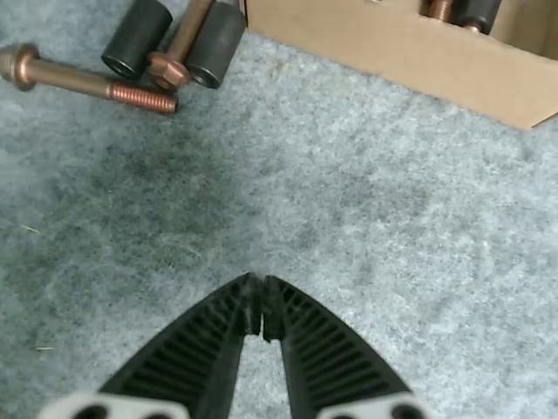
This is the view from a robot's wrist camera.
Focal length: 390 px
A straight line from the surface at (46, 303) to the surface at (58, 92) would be nine centimetres long.
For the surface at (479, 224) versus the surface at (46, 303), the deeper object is the surface at (479, 224).
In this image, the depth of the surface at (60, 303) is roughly sixteen centimetres.
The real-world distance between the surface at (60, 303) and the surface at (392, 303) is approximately fourteen centimetres.
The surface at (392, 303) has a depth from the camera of seventeen centimetres.
